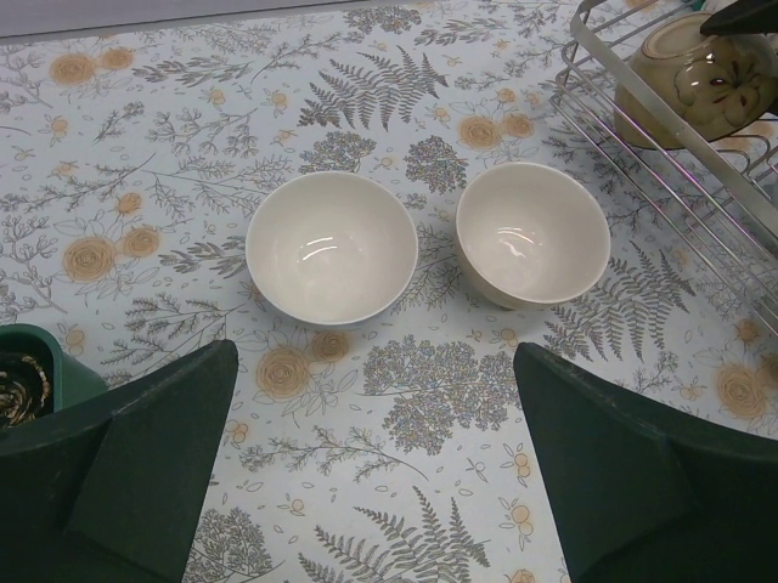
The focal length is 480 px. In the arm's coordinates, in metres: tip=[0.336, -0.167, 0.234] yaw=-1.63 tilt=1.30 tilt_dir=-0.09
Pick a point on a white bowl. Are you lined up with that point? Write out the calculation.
White bowl: at (331, 239)
Where the gripper would land, going straight down: (344, 440)
Gap right in the image ~ -0.017 m
Gap up in the image ~ 0.146 m
Image right, in the arm's axes = (cos(yaw), sin(yaw)) = (cos(-1.63), sin(-1.63)) = (-0.059, -0.998)
Image up, in the arm's axes = (-sin(yaw), cos(yaw)) = (0.998, -0.059)
Move = gap right * image right + gap up * image up = -0.017 * (-0.059, -0.998) + 0.146 * (0.998, -0.059) = (0.147, 0.008) m
Target = tip + move = (0.336, -0.167) + (0.147, 0.008) = (0.483, -0.159) m
Distance to move = sqrt(0.147**2 + 0.008**2) = 0.147 m
Lined up (within 0.02 m)? 0.147 >= 0.02, so no
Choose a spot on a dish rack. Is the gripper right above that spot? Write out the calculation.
Dish rack: at (671, 193)
Where the gripper would land, going straight down: (344, 440)
Gap right in the image ~ 0.295 m
Gap up in the image ~ 0.224 m
Image right, in the arm's axes = (cos(yaw), sin(yaw)) = (cos(-1.63), sin(-1.63)) = (-0.059, -0.998)
Image up, in the arm's axes = (-sin(yaw), cos(yaw)) = (0.998, -0.059)
Move = gap right * image right + gap up * image up = 0.295 * (-0.059, -0.998) + 0.224 * (0.998, -0.059) = (0.206, -0.308) m
Target = tip + move = (0.336, -0.167) + (0.206, -0.308) = (0.542, -0.475) m
Distance to move = sqrt(0.206**2 + (-0.308)**2) = 0.371 m
Lined up (within 0.02 m)? 0.371 >= 0.02, so no
